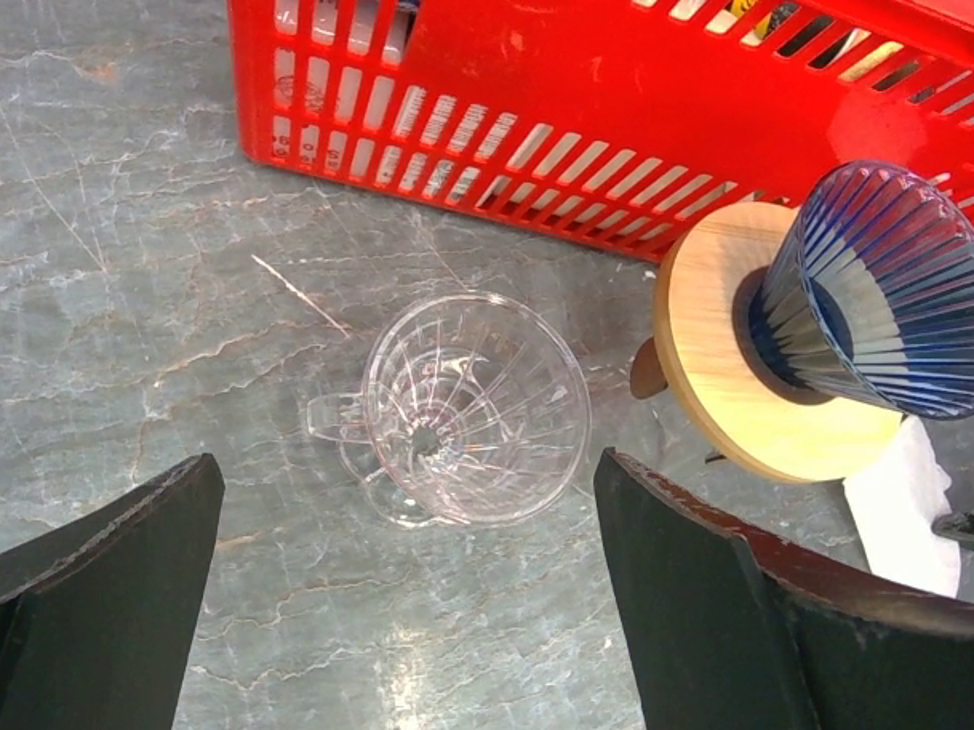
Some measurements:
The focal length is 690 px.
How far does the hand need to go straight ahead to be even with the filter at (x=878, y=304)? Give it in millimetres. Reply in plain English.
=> The gripper's remaining advance to be level with the filter at (x=878, y=304) is 122 millimetres.
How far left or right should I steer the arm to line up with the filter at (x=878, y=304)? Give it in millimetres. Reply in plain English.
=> For the fingers to line up with the filter at (x=878, y=304), the hand should shift 191 millimetres to the right.
